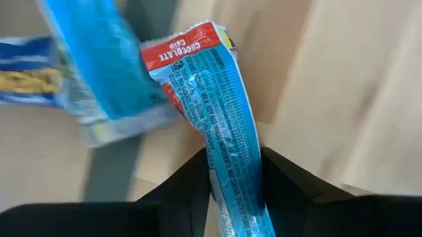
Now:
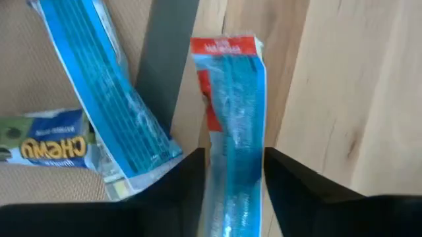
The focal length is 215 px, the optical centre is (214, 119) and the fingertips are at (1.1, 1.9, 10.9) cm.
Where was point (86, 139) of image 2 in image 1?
[61, 73]
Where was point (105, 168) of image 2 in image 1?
[83, 106]
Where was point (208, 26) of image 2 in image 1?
out of view
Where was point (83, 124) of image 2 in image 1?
[54, 53]
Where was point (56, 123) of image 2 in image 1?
[23, 51]
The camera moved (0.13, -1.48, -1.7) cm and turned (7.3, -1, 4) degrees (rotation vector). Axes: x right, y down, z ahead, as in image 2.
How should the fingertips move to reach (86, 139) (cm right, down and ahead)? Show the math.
Match in image 1: (61, 73)
Lens distortion: small
Without the rotation = (61, 73) rotated by (-7.3, 1, -4) degrees = (67, 112)
Shift in y = 112 - 139 = -27 px
Pixels from centre = 112 - 119 = -7 px
Depth = (focal length · move down - pixels from centre · move ahead) / shift = (215 · (-1.48) - (-7) · (-1.7)) / (-27) = (-318.2 - 11.9) / (-27) = -330.1 / (-27) = 12.2 cm
Right of the camera = (x - centre x) · depth / focal length = (86 - 214) · 12.2 / 215 = -7.3 cm
Down from the camera = (y - centre y) · depth / focal length = (139 - 119) · 12.2 / 215 = 1.1 cm
From the fingertips = (right, down, depth) - fingertips = (-7.3, 1.1, 12.2) - (1.1, 1.9, 10.9) = (-8.4, -0.8, 1.3) cm
Between the fingers? no
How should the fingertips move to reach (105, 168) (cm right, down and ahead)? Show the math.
Match in image 1: (83, 106)
Lens distortion: small
Without the rotation = (83, 106) rotated by (-7.3, 1, -4) degrees = (88, 142)
Shift in y = 142 - 168 = -26 px
Pixels from centre = 142 - 119 = 23 px
Depth = (focal length · move down - pixels from centre · move ahead) / shift = (215 · (-1.48) - 23 · (-1.7)) / (-26) = (-318.2 - (-39.1)) / (-26) = -279.1 / (-26) = 10.7 cm
Right of the camera = (x - centre x) · depth / focal length = (105 - 214) · 10.7 / 215 = -5.4 cm
Down from the camera = (y - centre y) · depth / focal length = (168 - 119) · 10.7 / 215 = 2.4 cm
From the fingertips = (right, down, depth) - fingertips = (-5.4, 2.4, 10.7) - (1.1, 1.9, 10.9) = (-6.5, 0.5, -0.2) cm
Between the fingers? no
